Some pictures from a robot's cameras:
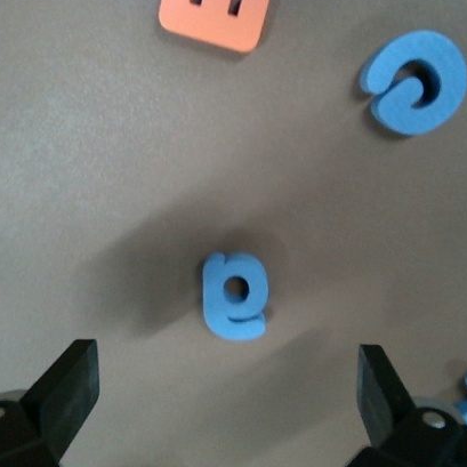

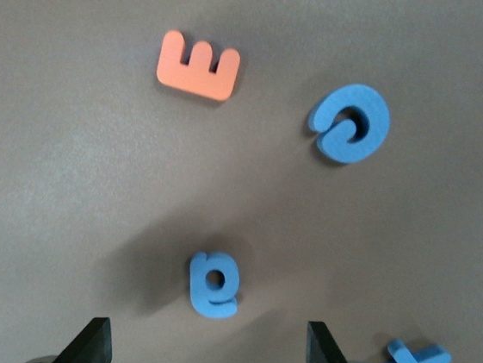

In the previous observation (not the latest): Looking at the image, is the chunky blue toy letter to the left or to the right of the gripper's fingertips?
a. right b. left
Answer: a
